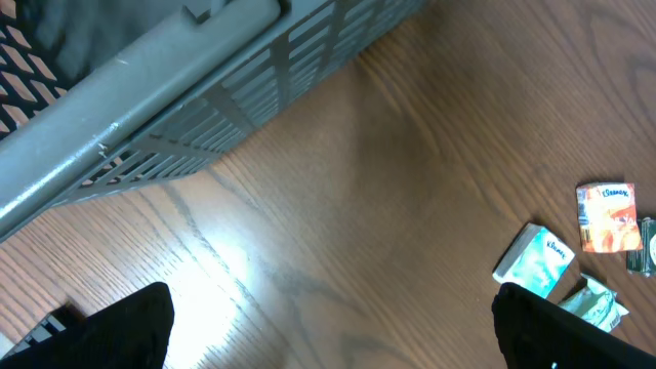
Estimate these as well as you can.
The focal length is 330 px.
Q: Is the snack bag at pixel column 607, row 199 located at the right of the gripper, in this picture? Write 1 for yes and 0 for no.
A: 1
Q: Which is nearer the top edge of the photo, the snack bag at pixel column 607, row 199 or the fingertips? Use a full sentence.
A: The snack bag at pixel column 607, row 199 is closer to the top edge than the fingertips.
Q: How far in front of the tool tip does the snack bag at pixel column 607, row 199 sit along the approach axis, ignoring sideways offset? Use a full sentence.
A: The approach-axis offset between the TCP and the snack bag at pixel column 607, row 199 is 9.5 in.
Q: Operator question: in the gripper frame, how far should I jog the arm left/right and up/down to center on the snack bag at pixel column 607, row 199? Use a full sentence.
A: To line the gripper up with the snack bag at pixel column 607, row 199 in its own frame, it should move 11.7 in right and 3.8 in down.
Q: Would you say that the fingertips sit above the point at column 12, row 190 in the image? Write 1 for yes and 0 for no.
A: 0.
